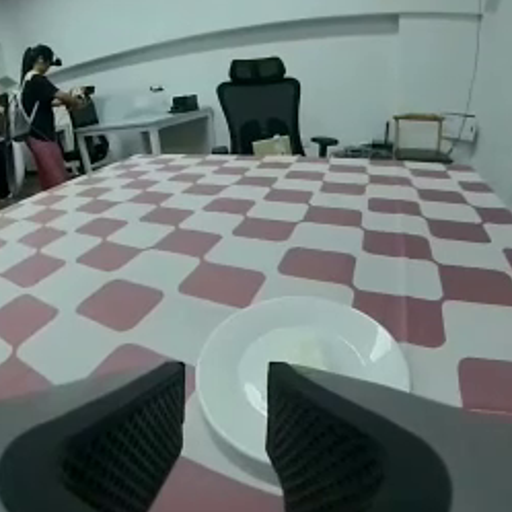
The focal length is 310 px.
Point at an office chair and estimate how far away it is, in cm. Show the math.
Location: (258, 105)
Edges: (223, 110), (297, 105)
Size in the image = sqrt((297 - 223)^2 + (110 - 105)^2) = 74 px
Actual size ≈ 46.0 cm
Depth = focal length * actual size / size in the image = 310 * 46.0 / 74 = 192.7 cm
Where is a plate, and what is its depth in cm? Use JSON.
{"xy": [336, 354], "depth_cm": 22.0}
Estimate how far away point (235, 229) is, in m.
0.453
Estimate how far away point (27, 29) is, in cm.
346.1
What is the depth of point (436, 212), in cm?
42.8
